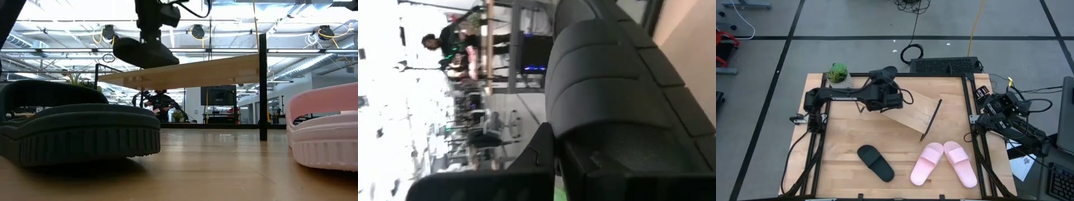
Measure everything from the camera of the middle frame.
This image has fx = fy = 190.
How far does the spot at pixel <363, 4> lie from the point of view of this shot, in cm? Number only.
254.0
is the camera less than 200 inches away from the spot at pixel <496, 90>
yes
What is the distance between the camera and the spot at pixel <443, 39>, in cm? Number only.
251.5
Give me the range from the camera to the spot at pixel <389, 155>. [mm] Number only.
3127
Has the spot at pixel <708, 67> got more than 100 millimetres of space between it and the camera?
yes
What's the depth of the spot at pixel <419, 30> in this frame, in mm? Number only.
2768
